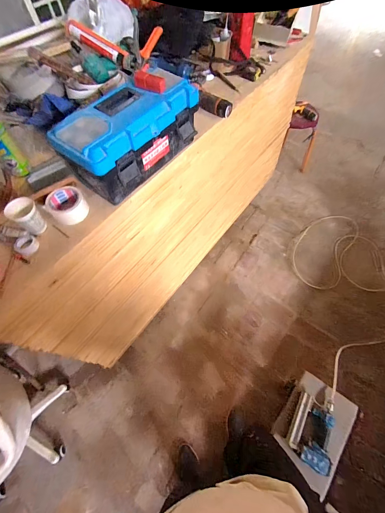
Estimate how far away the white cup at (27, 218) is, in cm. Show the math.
Endpoints: (6, 204), (46, 229)
Real span ≈ 12.4 cm
Span in the image = √((46 - 6)² + (229 - 204)²) = 47 px
Focal length ≈ 250 px
Distance from the camera = focal length · real span / span in the image = 250 · 12.4 / 47 = 66.0 cm
